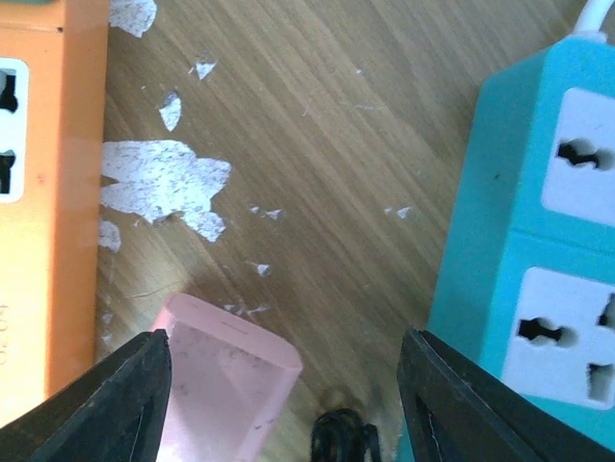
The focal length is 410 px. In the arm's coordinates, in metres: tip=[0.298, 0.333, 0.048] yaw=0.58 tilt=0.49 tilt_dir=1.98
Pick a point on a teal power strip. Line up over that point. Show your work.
Teal power strip: pixel (524, 305)
Where the gripper would land: (275, 318)
Offset right in the image ~ 0.065 m
Offset up in the image ~ 0.009 m
Image right, in the arm's axes = (cos(yaw), sin(yaw)) = (cos(0.58), sin(0.58)) = (0.836, 0.548)
Image up, in the arm's axes = (-sin(yaw), cos(yaw)) = (-0.548, 0.836)
Move = offset right * image right + offset up * image up = 0.065 * (0.836, 0.548) + 0.009 * (-0.548, 0.836) = (0.049, 0.043) m
Target = tip + move = (0.298, 0.333) + (0.049, 0.043) = (0.347, 0.376) m
Distance to move = sqrt(0.049**2 + 0.043**2) = 0.065 m
Lined up before the move (within 0.02 m)? 0.065 >= 0.02, so no
